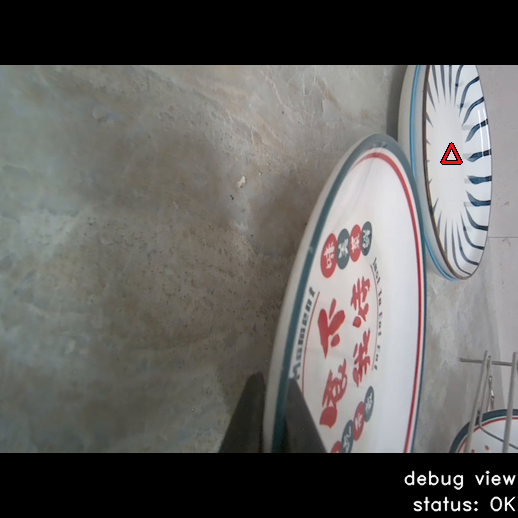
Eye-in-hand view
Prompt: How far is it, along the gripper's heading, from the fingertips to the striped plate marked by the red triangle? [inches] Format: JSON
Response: {"answer_in": 8.6}

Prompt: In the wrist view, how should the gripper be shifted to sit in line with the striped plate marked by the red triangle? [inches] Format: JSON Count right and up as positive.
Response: {"right_in": 7.0, "up_in": 0.5}

